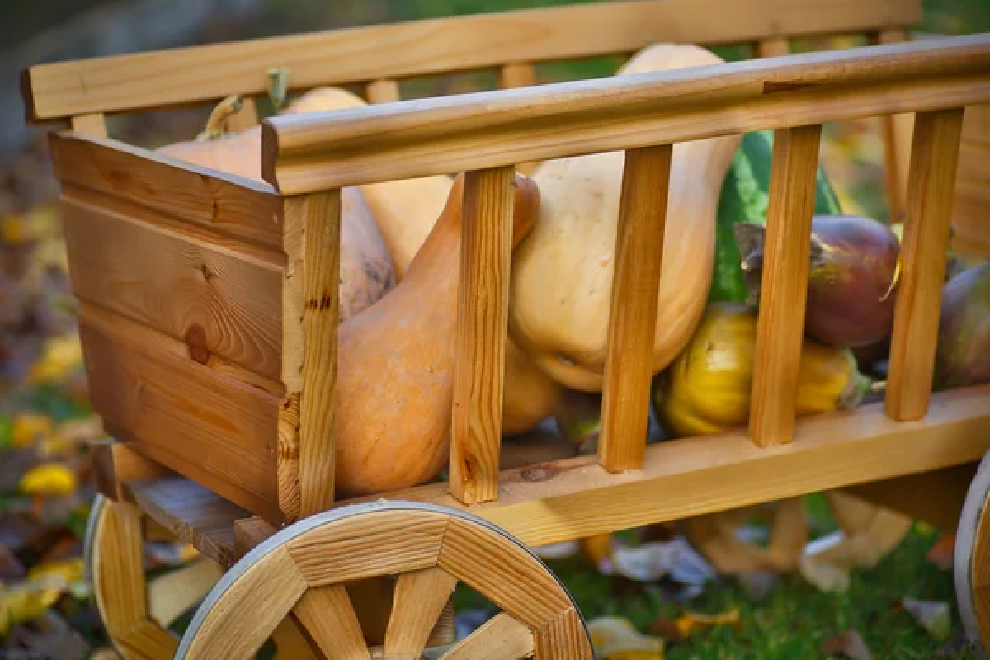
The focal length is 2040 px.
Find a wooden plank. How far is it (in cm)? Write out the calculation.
Position in the image: (482, 332)
Edges: (472, 500), (492, 170)
Apparent size = sqrt((492 - 472)^2 + (500 - 170)^2) = 331 px
Actual size ≈ 22.7 cm
Depth = focal length * actual size / apparent size = 2040 * 22.7 / 331 = 139.9 cm
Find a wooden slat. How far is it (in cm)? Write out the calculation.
Position in the image: (619, 114)
Edges: (263, 159), (985, 65)
Apparent size = sqrt((985 - 263)^2 + (159 - 65)^2) = 728 px
Actual size ≈ 50.0 cm
Depth = focal length * actual size / apparent size = 2040 * 50.0 / 728 = 140.1 cm
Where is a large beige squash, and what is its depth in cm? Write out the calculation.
Position in the image: (589, 246)
Edges: (546, 372), (718, 58)
Apparent size = sqrt((718 - 546)^2 + (372 - 58)^2) = 358 px
Actual size ≈ 27.0 cm
Depth = focal length * actual size / apparent size = 2040 * 27.0 / 358 = 153.9 cm
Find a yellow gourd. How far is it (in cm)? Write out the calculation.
Position in the image: (730, 377)
Edges: (657, 381), (867, 378)
Apparent size = sqrt((867 - 657)^2 + (381 - 378)^2) = 210 px
Actual size ≈ 16.4 cm
Depth = focal length * actual size / apparent size = 2040 * 16.4 / 210 = 159.3 cm
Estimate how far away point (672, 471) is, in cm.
151.3
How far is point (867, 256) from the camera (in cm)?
158.9
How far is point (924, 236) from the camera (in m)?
1.57
